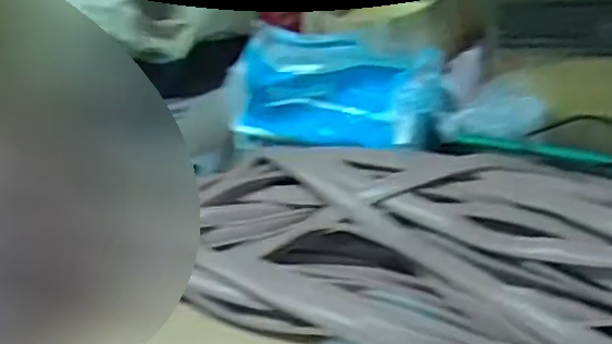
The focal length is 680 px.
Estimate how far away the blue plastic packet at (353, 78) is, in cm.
71.1
